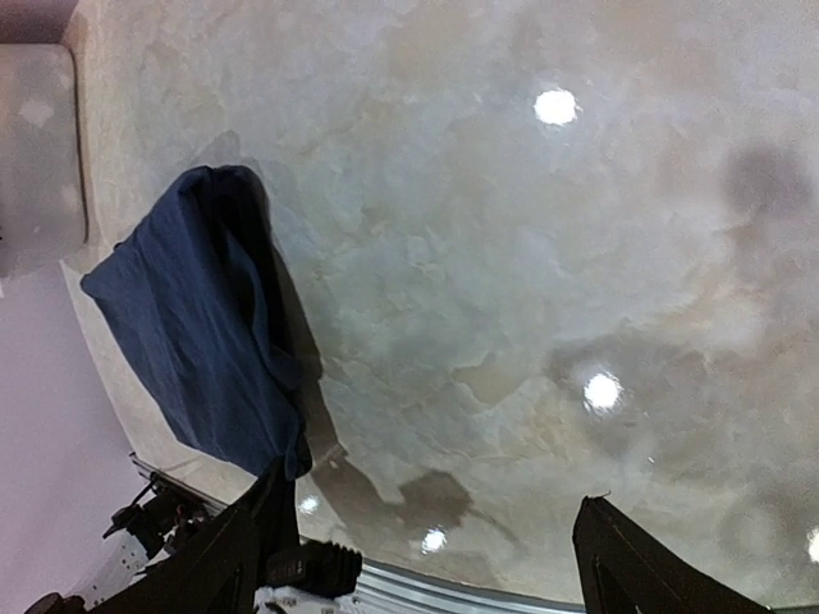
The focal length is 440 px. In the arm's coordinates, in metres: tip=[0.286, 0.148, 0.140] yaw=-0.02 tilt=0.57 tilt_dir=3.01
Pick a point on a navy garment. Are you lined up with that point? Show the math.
Navy garment: pixel (186, 294)
Where the gripper would land: (564, 327)
Gap right in the picture ≈ -0.258 m
Gap up in the picture ≈ -0.013 m (measured in the arm's xy plane; from this camera angle, the point appears above the landing spot)
Picture right, in the arm's axes = (cos(yaw), sin(yaw)) = (cos(-0.02), sin(-0.02)) = (1.000, -0.020)
Picture up, in the arm's axes = (-sin(yaw), cos(yaw)) = (0.020, 1.000)
Move = gap right × picture right + gap up × picture up = -0.258 × (1.000, -0.020) + (-0.013) × (0.020, 1.000) = (-0.258, -0.008) m
Target = tip + move = (0.286, 0.148) + (-0.258, -0.008) = (0.028, 0.140) m
Length of the move = √((-0.258)² + (-0.008)²) = 0.258 m
Lined up (within 0.02 m)? 0.258 ≥ 0.02, so no
